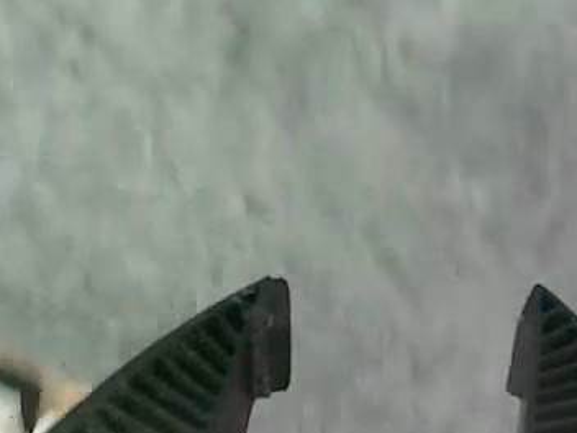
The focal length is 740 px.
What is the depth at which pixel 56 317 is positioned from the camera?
0.226m

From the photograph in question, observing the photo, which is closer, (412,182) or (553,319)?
(553,319)

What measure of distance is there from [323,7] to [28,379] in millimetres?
143

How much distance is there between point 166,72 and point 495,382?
13.9cm

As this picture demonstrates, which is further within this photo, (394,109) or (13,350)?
(13,350)

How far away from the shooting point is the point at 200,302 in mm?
224

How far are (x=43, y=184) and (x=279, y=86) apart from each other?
2.80 inches

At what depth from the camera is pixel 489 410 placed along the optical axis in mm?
238

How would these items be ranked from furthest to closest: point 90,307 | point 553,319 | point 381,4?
point 90,307 > point 381,4 > point 553,319

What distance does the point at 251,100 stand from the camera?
201 mm

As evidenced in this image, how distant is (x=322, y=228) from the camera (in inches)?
8.45

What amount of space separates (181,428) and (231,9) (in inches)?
4.90

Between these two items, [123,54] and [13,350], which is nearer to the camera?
[123,54]

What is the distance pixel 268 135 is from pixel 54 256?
71 millimetres

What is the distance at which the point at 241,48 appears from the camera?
7.68 inches

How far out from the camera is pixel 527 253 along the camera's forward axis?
0.217 m

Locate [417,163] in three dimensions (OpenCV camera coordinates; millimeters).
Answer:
(36, -15, 207)

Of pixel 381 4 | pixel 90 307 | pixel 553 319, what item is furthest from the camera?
pixel 90 307

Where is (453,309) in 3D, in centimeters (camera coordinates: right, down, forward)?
(5.0, 2.8, 22.4)

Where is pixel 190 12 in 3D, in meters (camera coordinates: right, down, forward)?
(-0.025, -0.053, 0.192)

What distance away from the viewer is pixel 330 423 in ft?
0.787

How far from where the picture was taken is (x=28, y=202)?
8.37 inches

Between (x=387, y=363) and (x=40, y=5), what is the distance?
143mm
